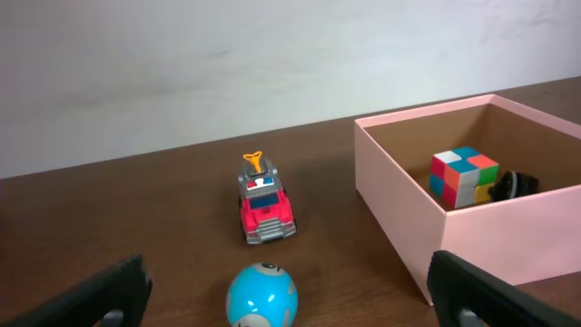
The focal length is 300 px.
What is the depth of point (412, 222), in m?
0.26
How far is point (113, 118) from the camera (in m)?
0.58
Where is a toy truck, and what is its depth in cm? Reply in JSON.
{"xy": [269, 223], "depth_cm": 32.7}
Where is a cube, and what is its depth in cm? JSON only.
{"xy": [465, 171], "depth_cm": 32.9}
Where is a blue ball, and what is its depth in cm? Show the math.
Location: (263, 296)
Edges: (227, 294), (297, 294)
Apparent size = 297 - 227 = 70 px
True size ~ 5.7 cm
Distance = focal length * true size / apparent size = 300 * 5.7 / 70 = 24.4 cm
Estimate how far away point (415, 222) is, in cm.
25.4
